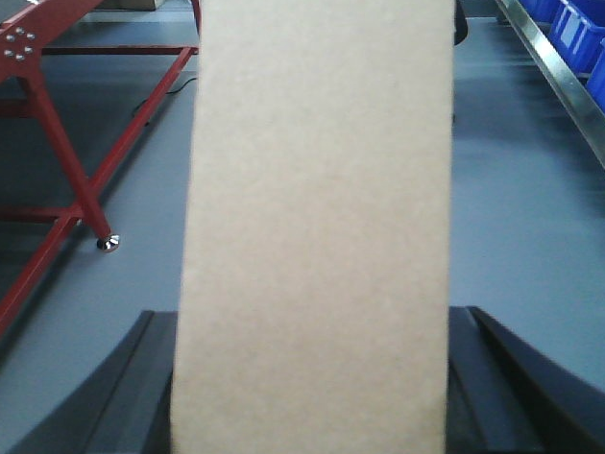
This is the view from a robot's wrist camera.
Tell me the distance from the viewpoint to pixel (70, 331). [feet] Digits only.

4.7

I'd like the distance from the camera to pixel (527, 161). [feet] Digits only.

6.2

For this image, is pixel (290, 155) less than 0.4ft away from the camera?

yes

